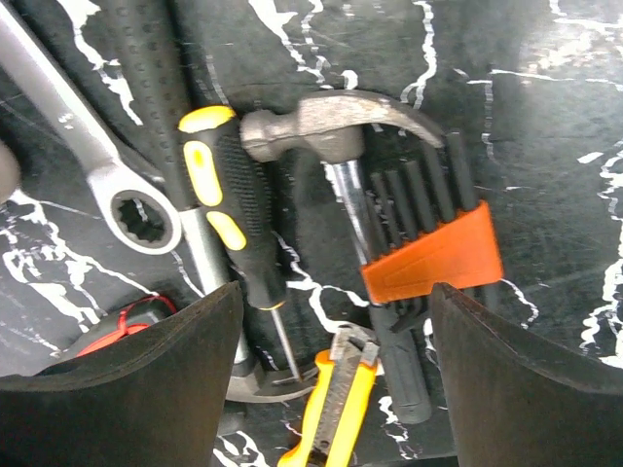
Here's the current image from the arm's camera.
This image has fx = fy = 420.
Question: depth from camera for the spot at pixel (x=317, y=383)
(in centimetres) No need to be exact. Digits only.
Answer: 21

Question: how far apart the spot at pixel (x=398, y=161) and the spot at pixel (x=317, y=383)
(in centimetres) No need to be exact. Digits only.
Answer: 12

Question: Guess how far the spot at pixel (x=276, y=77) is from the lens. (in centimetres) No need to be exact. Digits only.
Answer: 15

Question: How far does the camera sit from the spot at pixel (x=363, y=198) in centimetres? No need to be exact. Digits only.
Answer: 15

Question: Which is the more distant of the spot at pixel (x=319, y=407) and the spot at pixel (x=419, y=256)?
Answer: spot at pixel (x=319, y=407)

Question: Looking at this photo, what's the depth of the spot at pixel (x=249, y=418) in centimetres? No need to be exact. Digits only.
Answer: 26

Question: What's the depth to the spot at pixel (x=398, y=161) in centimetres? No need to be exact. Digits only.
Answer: 15

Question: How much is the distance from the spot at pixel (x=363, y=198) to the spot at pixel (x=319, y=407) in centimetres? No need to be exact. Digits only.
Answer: 12

